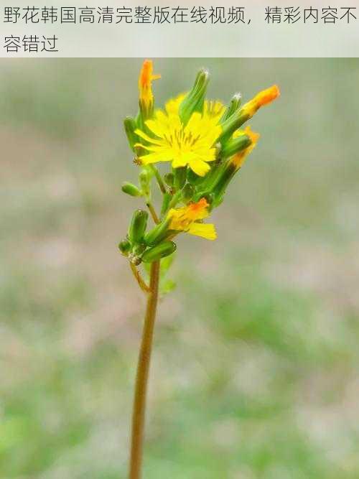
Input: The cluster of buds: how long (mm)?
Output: 27 mm.
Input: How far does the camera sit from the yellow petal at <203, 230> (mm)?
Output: 126 mm.
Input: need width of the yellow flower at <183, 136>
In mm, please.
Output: 12 mm.
